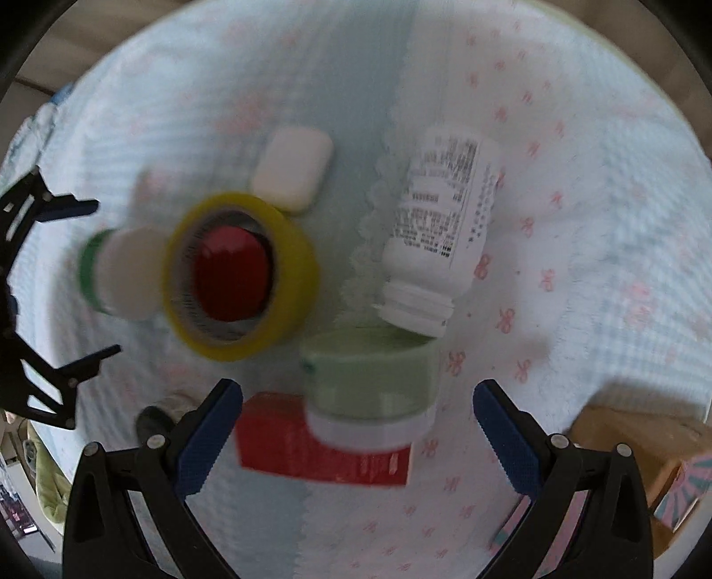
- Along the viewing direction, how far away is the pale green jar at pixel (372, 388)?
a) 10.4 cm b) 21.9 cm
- a) 10.4 cm
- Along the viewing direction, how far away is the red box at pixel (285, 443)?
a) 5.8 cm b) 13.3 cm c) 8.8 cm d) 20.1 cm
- b) 13.3 cm
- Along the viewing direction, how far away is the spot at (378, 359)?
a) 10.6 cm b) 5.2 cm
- a) 10.6 cm
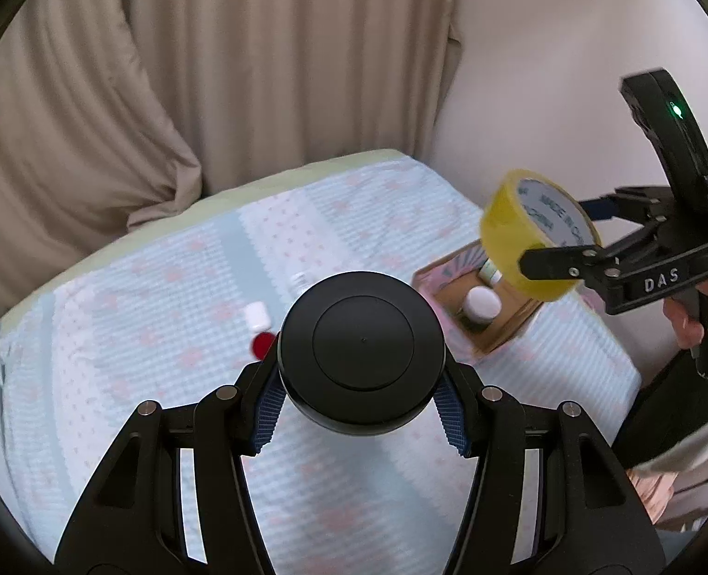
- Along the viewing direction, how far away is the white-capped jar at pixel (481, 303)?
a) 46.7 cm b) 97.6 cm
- a) 46.7 cm
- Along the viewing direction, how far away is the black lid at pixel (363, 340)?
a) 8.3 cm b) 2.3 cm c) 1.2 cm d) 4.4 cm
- a) 8.3 cm
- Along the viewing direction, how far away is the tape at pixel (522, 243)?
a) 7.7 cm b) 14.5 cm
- b) 14.5 cm
